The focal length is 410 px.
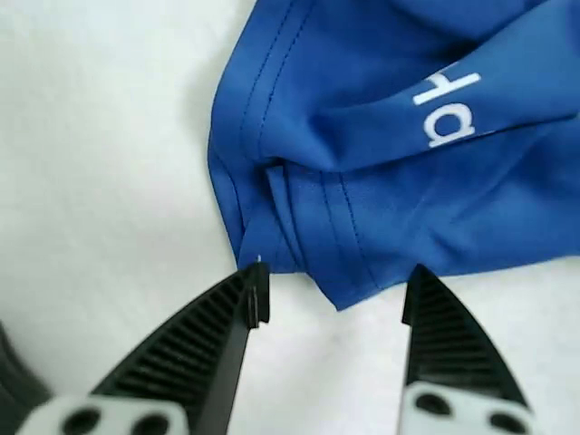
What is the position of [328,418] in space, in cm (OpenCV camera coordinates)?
(1.7, 8.7, 17.8)

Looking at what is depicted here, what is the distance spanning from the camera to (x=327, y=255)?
15.2cm

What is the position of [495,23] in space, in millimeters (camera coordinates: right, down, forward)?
(62, -58, 123)

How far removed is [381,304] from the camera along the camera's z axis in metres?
0.17

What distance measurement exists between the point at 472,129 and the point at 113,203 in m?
0.14

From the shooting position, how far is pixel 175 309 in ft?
0.58

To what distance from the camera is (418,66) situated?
5.46 inches

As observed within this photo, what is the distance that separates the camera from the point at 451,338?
0.308ft

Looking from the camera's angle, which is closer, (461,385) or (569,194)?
(461,385)

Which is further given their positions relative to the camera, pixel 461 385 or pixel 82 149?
pixel 82 149

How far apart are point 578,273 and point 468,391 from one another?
0.352 feet

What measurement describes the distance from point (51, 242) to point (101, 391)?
0.12m

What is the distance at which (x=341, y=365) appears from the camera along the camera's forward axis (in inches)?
6.82

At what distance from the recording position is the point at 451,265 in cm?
15.0

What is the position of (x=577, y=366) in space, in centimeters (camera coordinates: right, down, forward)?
(11.4, 5.9, 16.1)

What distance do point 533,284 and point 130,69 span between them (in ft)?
0.58

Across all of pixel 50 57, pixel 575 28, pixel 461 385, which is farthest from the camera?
pixel 50 57

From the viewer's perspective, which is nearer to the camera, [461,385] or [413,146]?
[461,385]

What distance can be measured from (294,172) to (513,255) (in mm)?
83

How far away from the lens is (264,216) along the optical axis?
15.6cm

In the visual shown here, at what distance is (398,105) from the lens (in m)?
0.12

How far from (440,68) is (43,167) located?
0.16 metres

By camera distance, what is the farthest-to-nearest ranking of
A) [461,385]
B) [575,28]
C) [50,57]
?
[50,57] > [575,28] > [461,385]
